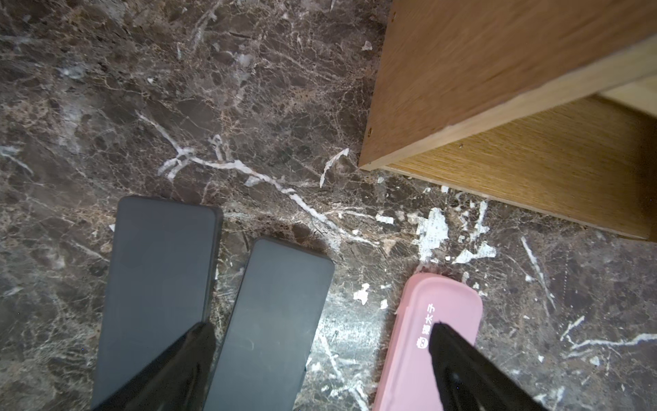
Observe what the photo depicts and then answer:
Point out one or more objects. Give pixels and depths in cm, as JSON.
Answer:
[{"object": "black cases", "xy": [156, 277], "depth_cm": 16.6}]

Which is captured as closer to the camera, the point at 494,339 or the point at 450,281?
the point at 450,281

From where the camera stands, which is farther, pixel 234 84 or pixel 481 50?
pixel 234 84

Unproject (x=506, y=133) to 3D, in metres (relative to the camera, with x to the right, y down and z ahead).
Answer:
(0.169, -0.061, 0.211)

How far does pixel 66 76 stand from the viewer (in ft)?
0.59

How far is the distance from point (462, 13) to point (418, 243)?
6.72 inches

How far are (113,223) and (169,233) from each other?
0.203 ft

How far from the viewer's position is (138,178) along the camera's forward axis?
18.8 centimetres

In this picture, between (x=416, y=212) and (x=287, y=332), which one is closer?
(x=287, y=332)

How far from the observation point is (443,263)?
22.8 centimetres

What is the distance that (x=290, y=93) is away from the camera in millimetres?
203

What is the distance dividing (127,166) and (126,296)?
9.5cm

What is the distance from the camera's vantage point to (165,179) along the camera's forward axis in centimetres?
19.0

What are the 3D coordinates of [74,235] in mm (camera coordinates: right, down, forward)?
(-196, 23, 182)

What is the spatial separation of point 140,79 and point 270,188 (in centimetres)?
13.2

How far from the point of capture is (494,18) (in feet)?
0.27

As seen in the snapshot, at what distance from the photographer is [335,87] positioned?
20.8cm

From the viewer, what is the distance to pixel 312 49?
8.06 inches
